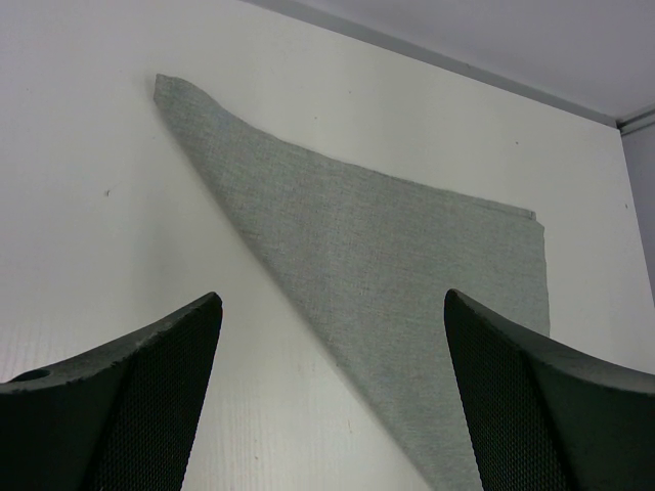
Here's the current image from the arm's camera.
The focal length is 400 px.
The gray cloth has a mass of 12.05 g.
**Question:** How far must you still advance to be level with the napkin at (389, 266)?
**Answer:** 0.161 m

**Question:** how much to nudge the hand left or right for the napkin at (389, 266)
**Answer:** 0.058 m to the right

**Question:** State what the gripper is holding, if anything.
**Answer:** Nothing

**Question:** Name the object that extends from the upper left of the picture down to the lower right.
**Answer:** A gray cloth

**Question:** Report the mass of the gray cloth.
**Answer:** 12.05 g

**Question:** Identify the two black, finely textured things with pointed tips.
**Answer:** Gripper fingers

